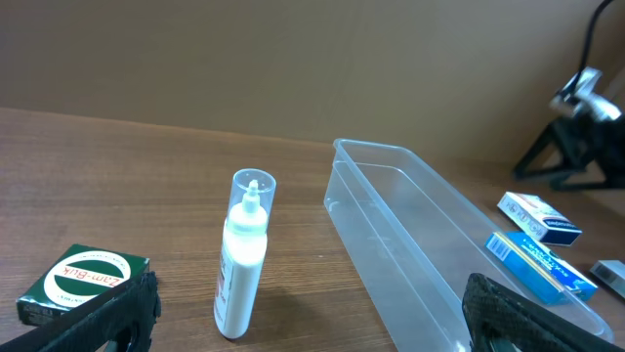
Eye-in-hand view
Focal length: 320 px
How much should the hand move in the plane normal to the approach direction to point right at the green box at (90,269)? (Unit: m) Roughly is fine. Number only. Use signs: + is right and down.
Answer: [-0.18, 0.11]
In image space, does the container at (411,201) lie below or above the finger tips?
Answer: above
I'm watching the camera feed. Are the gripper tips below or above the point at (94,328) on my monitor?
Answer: above
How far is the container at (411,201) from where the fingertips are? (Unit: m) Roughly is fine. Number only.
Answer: 0.40
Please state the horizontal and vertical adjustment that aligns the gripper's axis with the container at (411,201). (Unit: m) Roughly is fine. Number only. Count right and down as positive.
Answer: [0.15, 0.17]
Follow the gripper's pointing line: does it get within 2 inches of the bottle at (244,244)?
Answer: no
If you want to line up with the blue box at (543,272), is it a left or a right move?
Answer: right
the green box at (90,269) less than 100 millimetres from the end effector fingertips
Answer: no
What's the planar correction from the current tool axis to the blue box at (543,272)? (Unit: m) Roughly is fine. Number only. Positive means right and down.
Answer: [0.21, 0.14]
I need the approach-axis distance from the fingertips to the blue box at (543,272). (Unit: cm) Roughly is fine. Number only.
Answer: 15
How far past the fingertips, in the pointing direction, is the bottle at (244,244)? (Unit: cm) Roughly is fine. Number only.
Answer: 10
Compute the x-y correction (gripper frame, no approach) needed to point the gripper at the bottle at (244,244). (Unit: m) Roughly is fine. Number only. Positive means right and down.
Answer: [-0.05, 0.06]
